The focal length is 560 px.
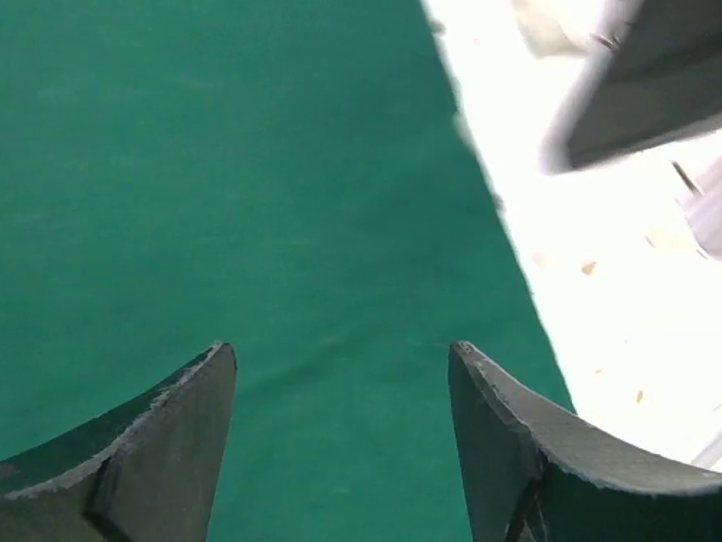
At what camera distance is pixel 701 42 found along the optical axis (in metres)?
0.17

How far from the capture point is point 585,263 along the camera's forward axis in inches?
14.56

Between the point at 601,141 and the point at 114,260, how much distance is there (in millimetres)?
237

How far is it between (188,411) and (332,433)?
22.5 cm

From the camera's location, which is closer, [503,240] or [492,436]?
[492,436]

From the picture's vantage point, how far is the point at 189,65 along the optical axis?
0.983ft

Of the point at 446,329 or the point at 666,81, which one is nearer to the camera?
the point at 666,81

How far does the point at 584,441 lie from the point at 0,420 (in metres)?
0.29

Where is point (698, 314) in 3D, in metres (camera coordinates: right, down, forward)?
(0.242, 0.031, 0.395)

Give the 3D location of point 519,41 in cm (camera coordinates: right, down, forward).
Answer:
(10.2, -14.8, 35.4)

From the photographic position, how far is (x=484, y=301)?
346mm

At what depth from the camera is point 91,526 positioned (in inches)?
2.78

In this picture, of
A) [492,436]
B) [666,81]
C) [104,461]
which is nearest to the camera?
[104,461]

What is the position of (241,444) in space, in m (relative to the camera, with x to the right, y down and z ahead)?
(-0.065, 0.095, 0.311)

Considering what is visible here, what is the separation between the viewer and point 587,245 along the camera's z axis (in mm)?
370

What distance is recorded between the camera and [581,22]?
365 millimetres

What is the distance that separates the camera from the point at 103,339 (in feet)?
0.96

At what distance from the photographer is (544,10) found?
357mm

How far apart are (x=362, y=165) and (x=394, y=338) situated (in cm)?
10.3

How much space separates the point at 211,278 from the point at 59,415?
0.10 m

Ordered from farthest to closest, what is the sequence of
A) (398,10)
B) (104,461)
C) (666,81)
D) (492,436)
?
1. (398,10)
2. (666,81)
3. (492,436)
4. (104,461)

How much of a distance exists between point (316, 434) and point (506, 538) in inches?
9.39
